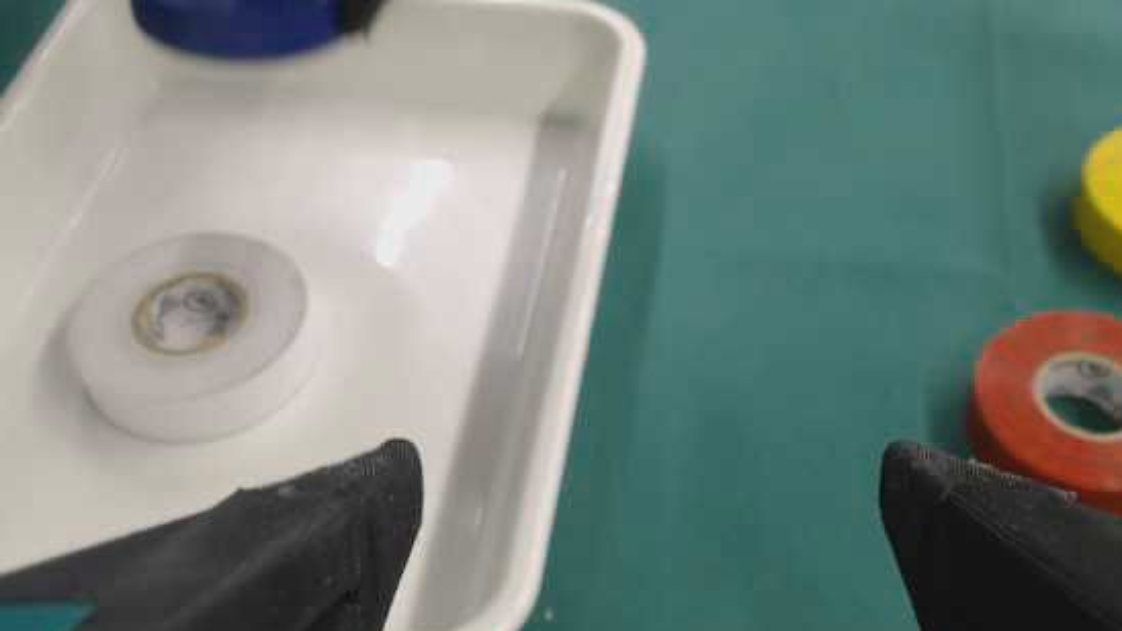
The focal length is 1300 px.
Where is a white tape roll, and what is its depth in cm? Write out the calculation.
Pixel: (193, 339)
Endpoints: (78, 371), (310, 305)
Apparent size = √((310 − 78)² + (371 − 305)²) = 241 px
Actual size ≈ 7.5 cm
Depth = focal length × actual size / apparent size = 1300 × 7.5 / 241 = 40.5 cm
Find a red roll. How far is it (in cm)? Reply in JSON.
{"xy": [1090, 406], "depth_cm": 43.3}
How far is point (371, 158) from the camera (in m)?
0.510
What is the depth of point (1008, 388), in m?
0.419
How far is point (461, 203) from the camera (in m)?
0.495
